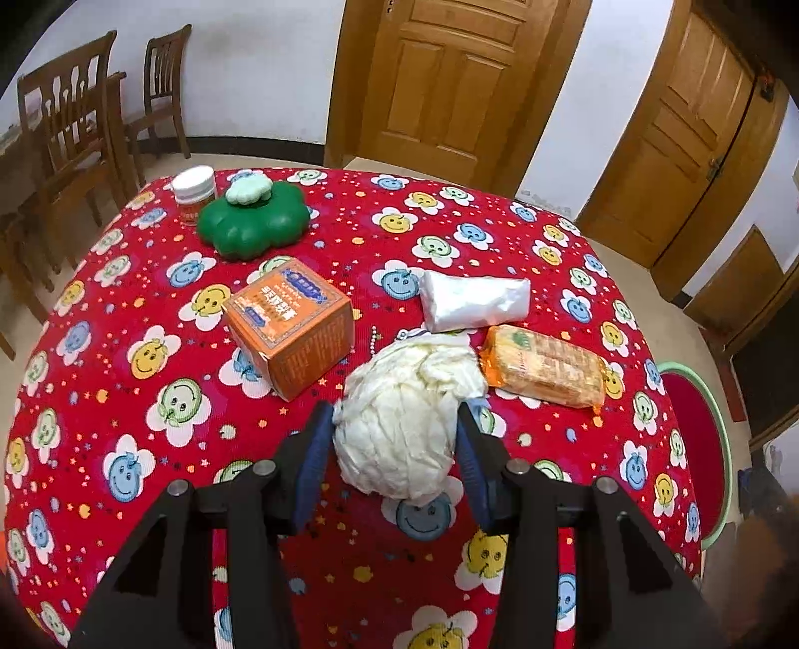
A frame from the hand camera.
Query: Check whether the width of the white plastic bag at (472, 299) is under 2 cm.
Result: No
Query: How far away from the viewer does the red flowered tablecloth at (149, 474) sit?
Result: 11 cm
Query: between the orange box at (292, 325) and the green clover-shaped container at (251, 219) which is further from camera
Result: The green clover-shaped container
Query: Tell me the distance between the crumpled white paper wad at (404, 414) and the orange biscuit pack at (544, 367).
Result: 11 cm
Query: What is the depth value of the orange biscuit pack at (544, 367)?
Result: 17 cm
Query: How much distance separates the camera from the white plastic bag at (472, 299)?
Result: 18 cm
